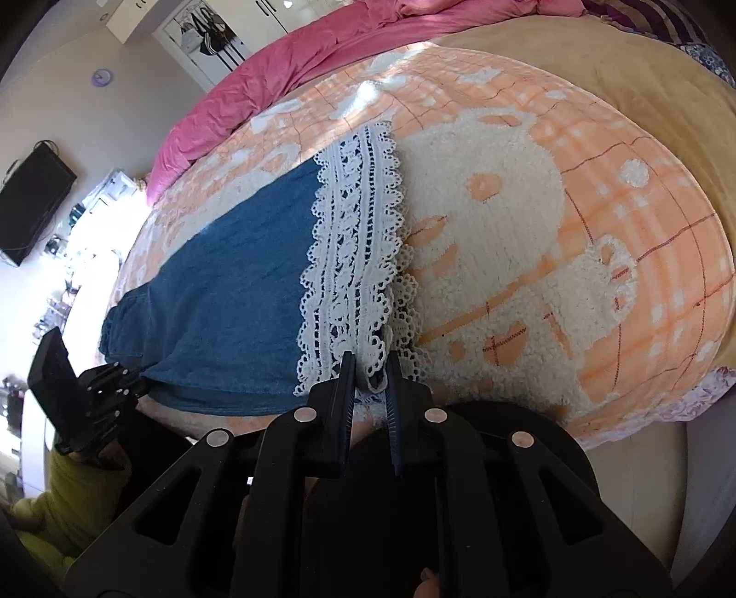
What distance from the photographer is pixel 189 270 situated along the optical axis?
27.4cm

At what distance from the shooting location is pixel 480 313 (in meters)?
0.132

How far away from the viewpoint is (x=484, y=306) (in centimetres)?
13.2

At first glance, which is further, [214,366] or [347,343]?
[214,366]

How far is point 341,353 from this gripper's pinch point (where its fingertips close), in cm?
1.8

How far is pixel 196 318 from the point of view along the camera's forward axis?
23.9 centimetres

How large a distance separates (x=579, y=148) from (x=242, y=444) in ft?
0.811

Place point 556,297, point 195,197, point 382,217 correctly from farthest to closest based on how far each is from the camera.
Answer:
1. point 195,197
2. point 382,217
3. point 556,297

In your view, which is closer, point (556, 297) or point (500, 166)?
point (556, 297)

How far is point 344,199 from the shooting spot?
0.187 metres

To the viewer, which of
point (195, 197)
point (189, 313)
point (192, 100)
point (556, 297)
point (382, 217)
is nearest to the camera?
point (556, 297)

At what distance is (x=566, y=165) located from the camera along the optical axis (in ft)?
0.455

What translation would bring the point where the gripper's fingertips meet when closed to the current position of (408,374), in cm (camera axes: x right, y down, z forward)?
(1.9, 0.4, 0.7)

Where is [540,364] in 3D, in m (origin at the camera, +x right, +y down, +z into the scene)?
(0.081, 0.033, 0.112)

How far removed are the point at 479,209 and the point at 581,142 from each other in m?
0.108

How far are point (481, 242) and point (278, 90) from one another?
90.3 centimetres

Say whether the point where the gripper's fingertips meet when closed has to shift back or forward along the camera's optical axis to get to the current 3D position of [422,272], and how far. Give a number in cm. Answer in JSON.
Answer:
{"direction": "forward", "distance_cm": 2.5}

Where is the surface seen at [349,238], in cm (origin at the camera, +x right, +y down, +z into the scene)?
(-1.0, -3.3, 16.9)

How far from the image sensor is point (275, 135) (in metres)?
0.446

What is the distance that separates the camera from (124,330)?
31.2 centimetres

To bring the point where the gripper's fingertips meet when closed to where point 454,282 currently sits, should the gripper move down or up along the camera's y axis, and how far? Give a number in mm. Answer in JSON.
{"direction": "up", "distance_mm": 42}

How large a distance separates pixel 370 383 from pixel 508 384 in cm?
6.6

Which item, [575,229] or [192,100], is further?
[192,100]

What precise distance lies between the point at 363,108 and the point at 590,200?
33.0 cm

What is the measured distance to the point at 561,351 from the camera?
109 millimetres

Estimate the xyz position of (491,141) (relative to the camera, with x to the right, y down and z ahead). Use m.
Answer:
(0.096, -0.118, 0.183)

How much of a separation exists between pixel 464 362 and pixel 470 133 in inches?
7.31
